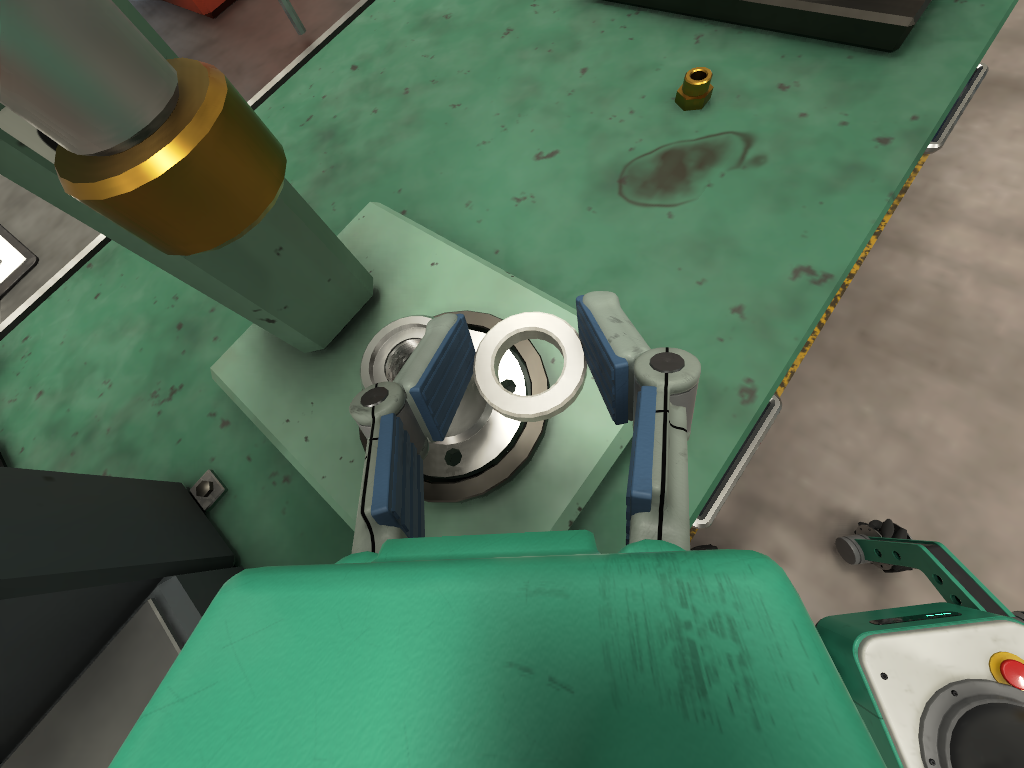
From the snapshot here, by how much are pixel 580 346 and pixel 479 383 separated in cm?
3.9

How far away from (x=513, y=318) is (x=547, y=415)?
0.04 m

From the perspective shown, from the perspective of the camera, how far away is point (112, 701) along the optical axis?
0.20 m

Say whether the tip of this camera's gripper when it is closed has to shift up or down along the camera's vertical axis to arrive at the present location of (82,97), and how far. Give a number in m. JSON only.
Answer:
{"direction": "up", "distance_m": 0.035}

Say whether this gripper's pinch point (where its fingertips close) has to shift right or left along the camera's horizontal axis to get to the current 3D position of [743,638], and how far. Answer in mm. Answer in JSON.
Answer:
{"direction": "right", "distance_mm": 18}

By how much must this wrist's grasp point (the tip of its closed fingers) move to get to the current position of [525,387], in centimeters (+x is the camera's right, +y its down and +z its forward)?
(0.5, 1.5, 11.4)

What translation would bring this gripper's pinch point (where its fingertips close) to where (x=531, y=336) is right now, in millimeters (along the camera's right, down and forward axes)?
(4, -6, 15)

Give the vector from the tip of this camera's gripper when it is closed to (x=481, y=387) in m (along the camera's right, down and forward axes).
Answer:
(-0.015, 0.014, 0.006)

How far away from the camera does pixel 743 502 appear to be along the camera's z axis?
96.8 centimetres

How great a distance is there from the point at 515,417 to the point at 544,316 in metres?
0.04

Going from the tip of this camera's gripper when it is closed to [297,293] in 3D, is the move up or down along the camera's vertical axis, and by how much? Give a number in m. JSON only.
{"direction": "up", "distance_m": 0.047}

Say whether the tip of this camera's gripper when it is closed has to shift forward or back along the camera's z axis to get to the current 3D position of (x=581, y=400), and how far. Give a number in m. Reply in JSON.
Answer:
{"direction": "forward", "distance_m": 0.115}

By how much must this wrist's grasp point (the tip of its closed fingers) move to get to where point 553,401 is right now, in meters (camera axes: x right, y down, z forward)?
(0.010, 0.019, -0.002)

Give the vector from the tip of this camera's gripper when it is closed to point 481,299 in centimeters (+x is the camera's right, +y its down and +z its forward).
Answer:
(-2.8, -5.3, 15.7)

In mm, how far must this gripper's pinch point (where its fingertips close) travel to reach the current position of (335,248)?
191

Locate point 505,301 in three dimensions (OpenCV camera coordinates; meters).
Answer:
(-0.005, -0.063, 0.279)

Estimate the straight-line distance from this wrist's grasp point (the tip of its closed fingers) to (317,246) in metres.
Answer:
0.18

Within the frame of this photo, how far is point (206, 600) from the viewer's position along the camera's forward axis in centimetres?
22.6

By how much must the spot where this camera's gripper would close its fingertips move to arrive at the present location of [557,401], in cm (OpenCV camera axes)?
(1.2, 1.9, -0.2)

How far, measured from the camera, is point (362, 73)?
476mm
